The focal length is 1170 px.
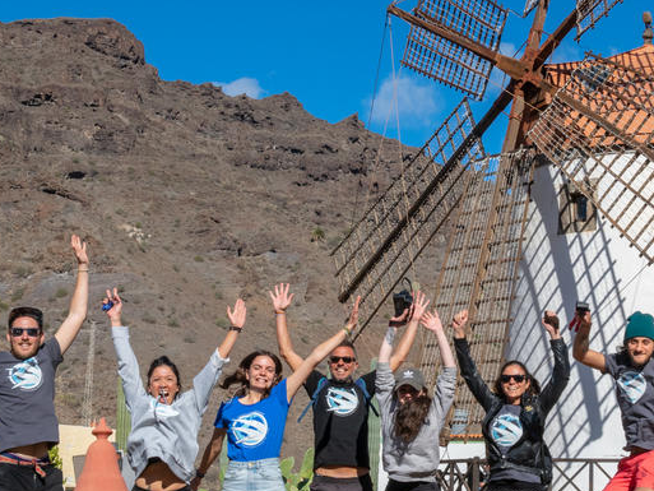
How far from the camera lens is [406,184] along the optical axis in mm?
28466

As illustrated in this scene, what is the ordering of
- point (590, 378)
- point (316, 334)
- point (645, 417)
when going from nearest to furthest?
point (645, 417) → point (590, 378) → point (316, 334)

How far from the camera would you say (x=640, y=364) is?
321 inches

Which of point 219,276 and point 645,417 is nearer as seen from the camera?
point 645,417

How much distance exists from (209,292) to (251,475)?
66.3 metres

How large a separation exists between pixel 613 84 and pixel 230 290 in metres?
53.5

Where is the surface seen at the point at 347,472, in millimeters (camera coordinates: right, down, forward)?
(147, 1628, 8417)

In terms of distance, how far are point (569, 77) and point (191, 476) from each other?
1936 centimetres

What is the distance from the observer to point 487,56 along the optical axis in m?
26.3

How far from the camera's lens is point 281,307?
8.88 metres

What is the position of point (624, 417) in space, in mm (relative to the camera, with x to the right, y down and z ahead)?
(2124, 1234, 8226)

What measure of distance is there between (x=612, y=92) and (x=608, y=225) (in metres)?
2.85

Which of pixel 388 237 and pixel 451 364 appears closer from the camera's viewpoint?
pixel 451 364

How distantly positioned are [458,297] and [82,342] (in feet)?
131

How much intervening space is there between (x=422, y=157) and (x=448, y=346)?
20.0 m

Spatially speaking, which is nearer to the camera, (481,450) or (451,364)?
(451,364)

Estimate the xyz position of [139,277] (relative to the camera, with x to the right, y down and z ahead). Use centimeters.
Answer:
(-1103, 191, 7114)

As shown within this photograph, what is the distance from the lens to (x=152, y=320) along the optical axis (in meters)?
66.3

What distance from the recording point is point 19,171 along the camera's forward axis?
80182 millimetres

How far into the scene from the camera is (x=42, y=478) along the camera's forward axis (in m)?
8.06

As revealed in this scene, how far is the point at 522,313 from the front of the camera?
2554cm

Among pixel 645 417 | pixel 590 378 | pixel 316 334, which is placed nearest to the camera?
pixel 645 417

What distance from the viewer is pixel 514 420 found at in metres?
8.19
